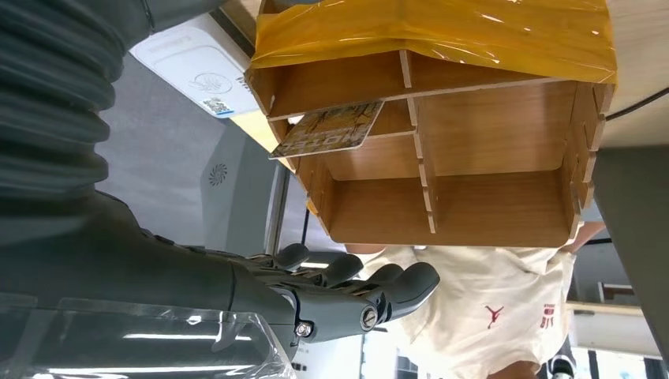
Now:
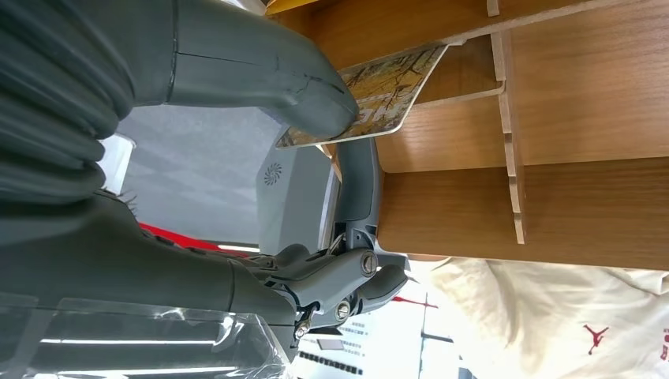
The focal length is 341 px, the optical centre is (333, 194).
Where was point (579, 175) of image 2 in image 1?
[472, 184]
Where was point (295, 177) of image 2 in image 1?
[241, 178]
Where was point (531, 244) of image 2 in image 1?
[440, 233]
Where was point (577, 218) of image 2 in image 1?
[469, 214]
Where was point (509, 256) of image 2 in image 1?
[424, 242]
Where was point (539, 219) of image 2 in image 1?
[446, 215]
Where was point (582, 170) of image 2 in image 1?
[474, 180]
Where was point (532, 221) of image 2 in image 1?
[441, 216]
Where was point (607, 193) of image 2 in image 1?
[488, 196]
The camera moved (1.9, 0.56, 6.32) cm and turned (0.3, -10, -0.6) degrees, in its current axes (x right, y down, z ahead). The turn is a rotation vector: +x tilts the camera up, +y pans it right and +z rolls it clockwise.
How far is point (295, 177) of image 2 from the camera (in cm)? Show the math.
In image 1: (241, 178)
Lens distortion: small
Without the rotation = (241, 178) rotated by (-0.3, 10, 0.6) degrees = (303, 180)
Disparity in x = 303 - 295 = 8 px, too small to triangulate
Estimated depth ≈ 107.8 cm
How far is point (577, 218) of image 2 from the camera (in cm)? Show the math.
In image 1: (469, 214)
Lens distortion: small
Without the rotation = (469, 214) rotated by (-0.3, 10, 0.6) degrees = (544, 220)
Disparity in x = 544 - 577 = -33 px
Pixels from centre = 544 - 333 = 211 px
Depth = (focal length · move right - pixels from centre · move ahead) / disparity = (341 · 1.9 - 211 · 6.32) / (-33) = (647.9 - 1333.52) / (-33) = -685.62 / (-33) = 20.8 cm
